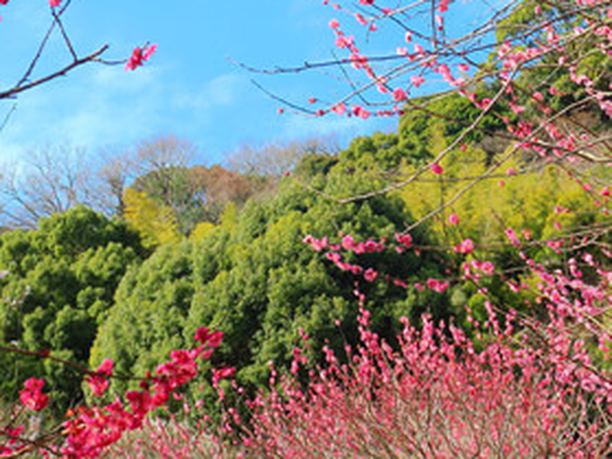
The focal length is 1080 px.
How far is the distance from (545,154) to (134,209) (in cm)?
2083

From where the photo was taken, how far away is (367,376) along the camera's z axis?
894 centimetres

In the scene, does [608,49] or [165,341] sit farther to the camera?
[165,341]

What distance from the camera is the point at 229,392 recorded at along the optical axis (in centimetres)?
1336

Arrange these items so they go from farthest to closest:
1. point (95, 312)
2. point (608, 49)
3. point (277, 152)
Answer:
point (277, 152)
point (95, 312)
point (608, 49)

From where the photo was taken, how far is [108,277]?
16872 millimetres

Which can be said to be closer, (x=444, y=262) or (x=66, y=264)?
(x=444, y=262)

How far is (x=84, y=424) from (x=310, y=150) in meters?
23.1

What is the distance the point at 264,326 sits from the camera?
1375 cm

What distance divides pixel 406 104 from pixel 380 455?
3.15 m

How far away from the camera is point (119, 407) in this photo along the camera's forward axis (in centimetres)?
396

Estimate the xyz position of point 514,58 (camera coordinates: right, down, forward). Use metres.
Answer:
(0.79, -0.65, 4.09)

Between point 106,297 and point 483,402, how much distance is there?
989 cm

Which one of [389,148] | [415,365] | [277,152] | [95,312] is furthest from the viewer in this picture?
[277,152]

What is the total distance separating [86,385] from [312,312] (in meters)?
3.09

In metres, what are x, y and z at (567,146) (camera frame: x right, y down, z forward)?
(0.85, -0.27, 3.56)

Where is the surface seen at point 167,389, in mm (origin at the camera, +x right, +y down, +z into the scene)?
(-506, 582, 3922)

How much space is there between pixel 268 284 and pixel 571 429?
6.38m

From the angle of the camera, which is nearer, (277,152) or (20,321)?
(20,321)

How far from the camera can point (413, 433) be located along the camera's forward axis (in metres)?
7.27

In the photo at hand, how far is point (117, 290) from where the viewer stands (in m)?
16.0

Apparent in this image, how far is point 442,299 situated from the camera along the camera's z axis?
13472 mm

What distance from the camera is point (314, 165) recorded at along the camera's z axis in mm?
20230
